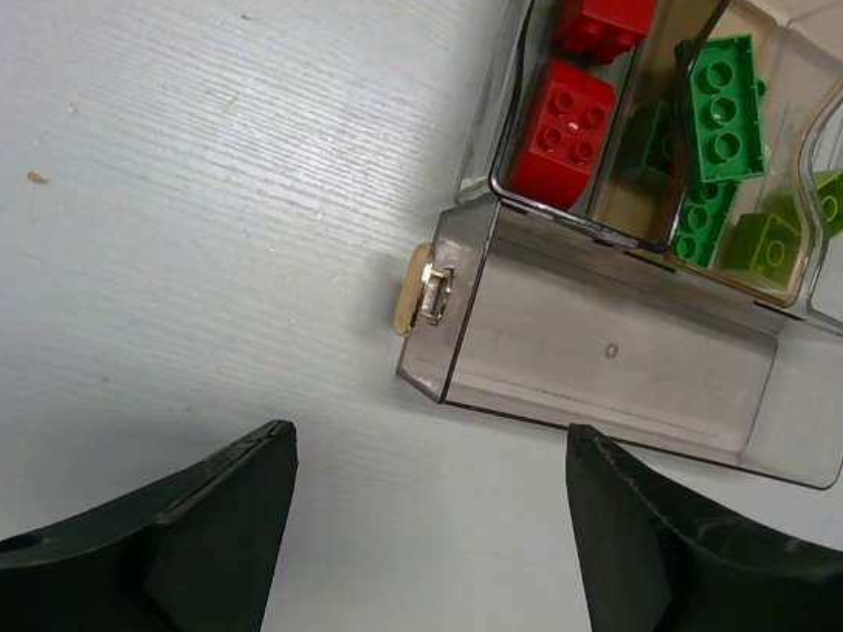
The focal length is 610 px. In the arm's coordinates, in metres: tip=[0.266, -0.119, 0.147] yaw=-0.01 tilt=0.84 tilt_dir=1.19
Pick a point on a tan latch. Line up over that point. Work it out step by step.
Tan latch: pixel (420, 290)
Going straight down, the gripper lands at: (326, 371)
Offset right in the image ≈ 0.029 m
Offset up in the image ≈ 0.036 m
Image right, in the arm's axes = (cos(yaw), sin(yaw)) = (cos(-0.01), sin(-0.01)) = (1.000, -0.010)
Image up, in the arm's axes = (-sin(yaw), cos(yaw)) = (0.010, 1.000)
Move = offset right × image right + offset up × image up = 0.029 × (1.000, -0.010) + 0.036 × (0.010, 1.000) = (0.029, 0.036) m
Goal = tip + move = (0.266, -0.119) + (0.029, 0.036) = (0.295, -0.083) m
Distance to move = √(0.029² + 0.036²) = 0.046 m
Lined up to begin with (within 0.02 m)? 0.046 ≥ 0.02, so no
